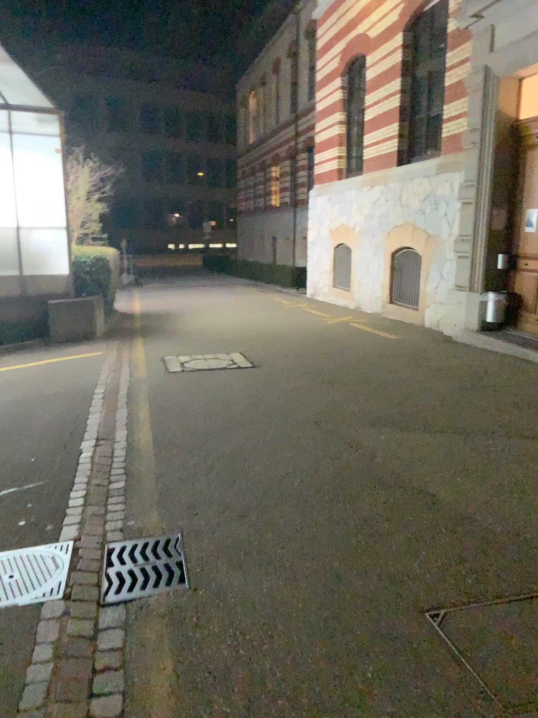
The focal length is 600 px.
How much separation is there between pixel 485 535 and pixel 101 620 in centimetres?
187

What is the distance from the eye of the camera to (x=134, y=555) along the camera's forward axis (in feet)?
9.61

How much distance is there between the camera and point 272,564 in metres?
2.81

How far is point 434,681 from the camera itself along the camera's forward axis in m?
2.04

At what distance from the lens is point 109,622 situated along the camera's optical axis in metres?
2.43

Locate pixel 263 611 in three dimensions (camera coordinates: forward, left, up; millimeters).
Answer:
(2447, 18, -1064)

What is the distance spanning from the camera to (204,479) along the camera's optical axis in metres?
3.84

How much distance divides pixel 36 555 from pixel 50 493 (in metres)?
0.77

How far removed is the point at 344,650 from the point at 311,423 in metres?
2.82

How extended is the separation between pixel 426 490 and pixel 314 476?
702mm

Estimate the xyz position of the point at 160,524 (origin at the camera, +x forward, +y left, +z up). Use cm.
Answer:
(325, 59, -94)

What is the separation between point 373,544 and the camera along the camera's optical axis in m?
2.96

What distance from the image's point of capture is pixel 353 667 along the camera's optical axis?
2.12 meters

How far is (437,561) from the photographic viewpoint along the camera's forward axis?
279cm

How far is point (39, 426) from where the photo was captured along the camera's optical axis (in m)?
4.88

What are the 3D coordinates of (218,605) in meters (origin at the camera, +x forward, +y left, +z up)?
(2.50, 0.21, -1.06)
